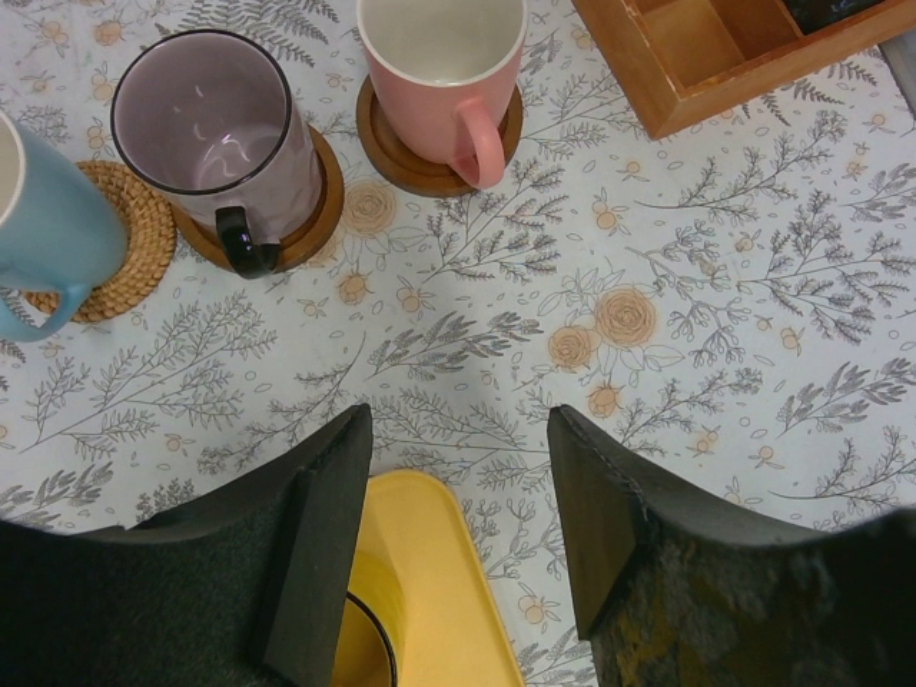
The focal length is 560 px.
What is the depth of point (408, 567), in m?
0.329
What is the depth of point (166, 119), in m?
0.307
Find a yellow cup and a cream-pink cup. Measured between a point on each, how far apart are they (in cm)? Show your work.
Yellow cup: at (374, 604), depth ≈ 27.0 cm
Cream-pink cup: at (444, 56), depth ≈ 34.4 cm
Gap across the image ≈ 30.6 cm
Depth gap = 34.4 - 27.0 = 7.4 cm
Distance = √(gap across the image² + depth gap²) = √(30.6² + 7.4²) = 31.5 cm
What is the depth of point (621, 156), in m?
0.374
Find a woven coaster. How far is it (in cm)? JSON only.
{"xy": [145, 213], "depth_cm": 35.6}
